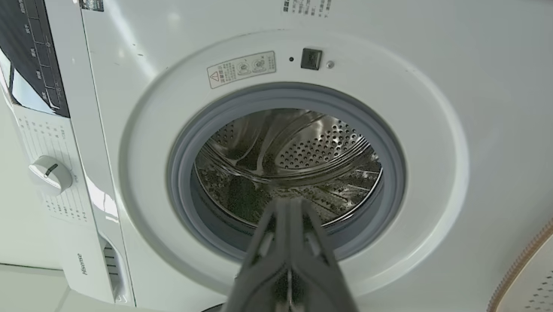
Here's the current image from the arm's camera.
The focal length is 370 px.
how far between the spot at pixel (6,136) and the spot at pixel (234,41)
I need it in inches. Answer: 43.0 in.
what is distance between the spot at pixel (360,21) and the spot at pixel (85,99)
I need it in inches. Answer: 12.7 in.
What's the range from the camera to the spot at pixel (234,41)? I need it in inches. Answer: 16.4 in.
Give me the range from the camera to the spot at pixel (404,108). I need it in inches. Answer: 18.1 in.
